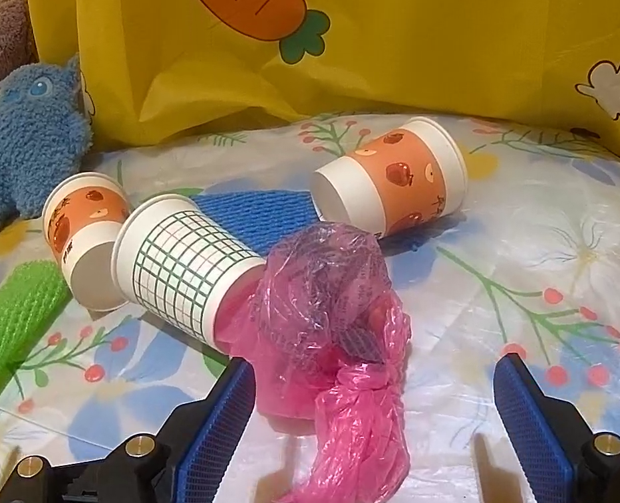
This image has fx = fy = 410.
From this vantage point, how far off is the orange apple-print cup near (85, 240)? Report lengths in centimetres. 22.0 cm.
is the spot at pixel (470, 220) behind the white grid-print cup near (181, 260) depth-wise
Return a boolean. True
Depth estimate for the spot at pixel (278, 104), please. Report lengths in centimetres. 42.9 cm.
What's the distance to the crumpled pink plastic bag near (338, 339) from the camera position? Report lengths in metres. 0.138 m.
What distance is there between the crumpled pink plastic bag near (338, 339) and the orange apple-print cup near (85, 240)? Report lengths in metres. 0.171 m.
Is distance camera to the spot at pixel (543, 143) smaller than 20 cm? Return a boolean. False
